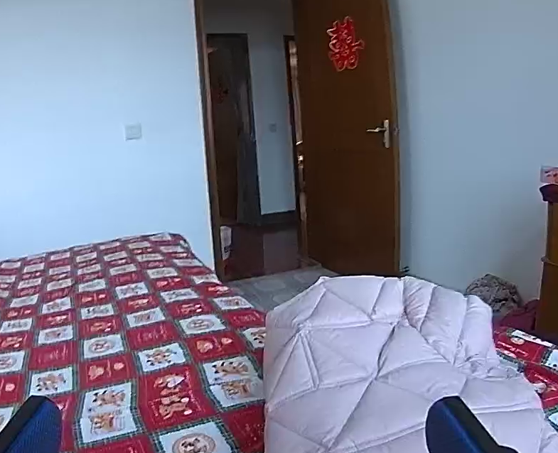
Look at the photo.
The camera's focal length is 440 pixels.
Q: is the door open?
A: Yes, the door is standing open.
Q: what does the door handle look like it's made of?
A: It looks like silver-coloured metal.
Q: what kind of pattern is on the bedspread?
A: It has a checked pattern of red and white squares with little pictures in them.
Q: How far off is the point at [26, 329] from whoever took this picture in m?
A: 0.69
